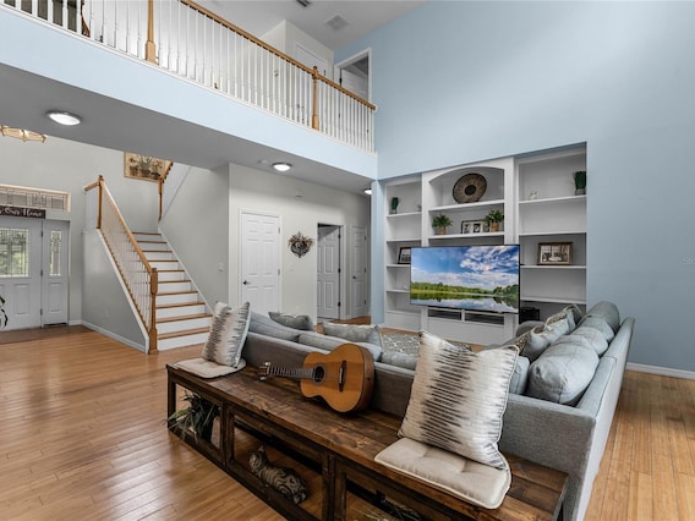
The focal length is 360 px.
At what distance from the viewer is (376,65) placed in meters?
6.50

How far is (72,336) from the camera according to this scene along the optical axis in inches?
225

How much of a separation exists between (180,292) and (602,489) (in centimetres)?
593

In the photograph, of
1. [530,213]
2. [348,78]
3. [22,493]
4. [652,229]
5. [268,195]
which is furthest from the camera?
[348,78]

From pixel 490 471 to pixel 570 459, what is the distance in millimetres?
321

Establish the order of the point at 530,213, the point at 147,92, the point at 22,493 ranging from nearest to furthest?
the point at 22,493 < the point at 147,92 < the point at 530,213

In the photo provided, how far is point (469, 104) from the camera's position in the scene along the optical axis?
5406 millimetres

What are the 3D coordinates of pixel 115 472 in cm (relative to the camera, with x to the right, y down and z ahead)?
(-138, 126, 206)

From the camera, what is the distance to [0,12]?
8.78 feet

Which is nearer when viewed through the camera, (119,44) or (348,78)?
(119,44)

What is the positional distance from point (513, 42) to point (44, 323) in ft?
30.6

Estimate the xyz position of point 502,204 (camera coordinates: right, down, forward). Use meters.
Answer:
(2.29, -0.83, 5.37)

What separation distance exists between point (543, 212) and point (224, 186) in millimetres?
4838

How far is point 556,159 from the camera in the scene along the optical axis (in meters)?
5.10

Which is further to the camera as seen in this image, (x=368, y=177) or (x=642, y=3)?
(x=368, y=177)

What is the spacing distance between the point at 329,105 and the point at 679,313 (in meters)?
5.22

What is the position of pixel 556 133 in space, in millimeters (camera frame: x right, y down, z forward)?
(2697, -1643, 4718)

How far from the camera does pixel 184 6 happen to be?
4.29 m

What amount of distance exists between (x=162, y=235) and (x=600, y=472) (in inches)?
301

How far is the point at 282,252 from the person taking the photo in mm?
6429

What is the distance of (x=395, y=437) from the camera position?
160cm

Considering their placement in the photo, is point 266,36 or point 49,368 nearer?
point 49,368

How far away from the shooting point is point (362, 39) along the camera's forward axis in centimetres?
678
